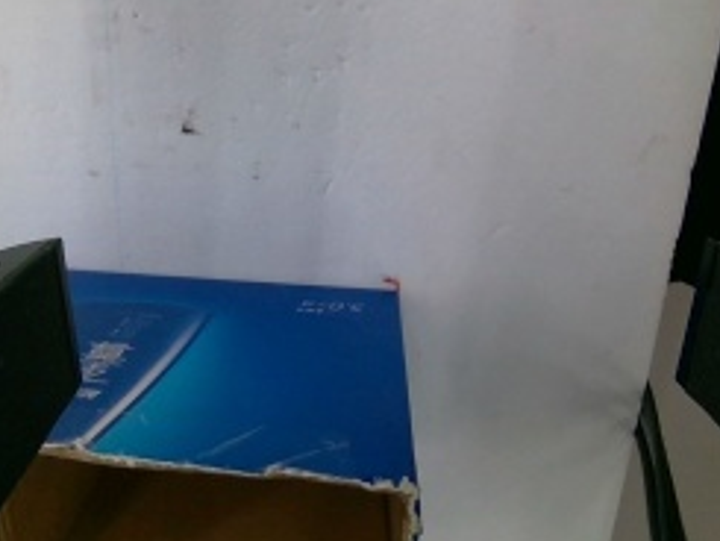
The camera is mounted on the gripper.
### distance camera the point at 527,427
roughly 384 millimeters

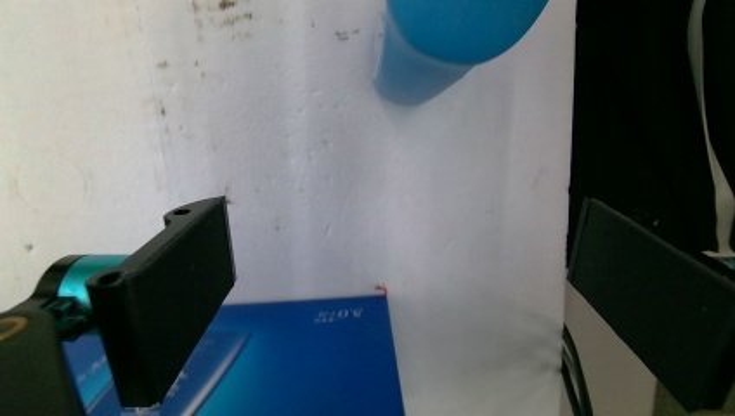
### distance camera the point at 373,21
roughly 259 millimeters

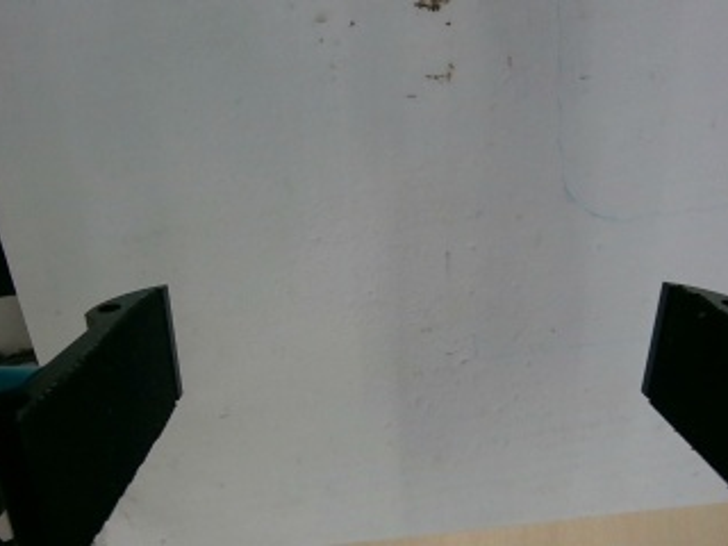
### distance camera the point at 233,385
roughly 288 millimeters

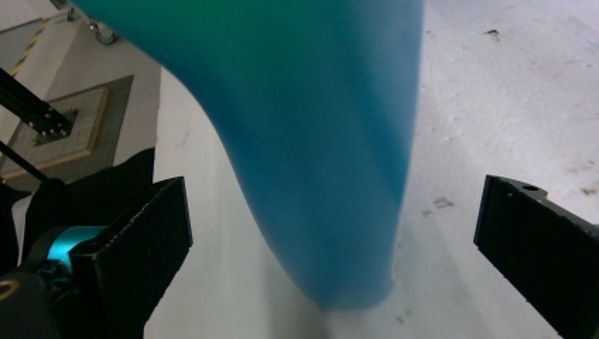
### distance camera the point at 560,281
roughly 68 millimeters

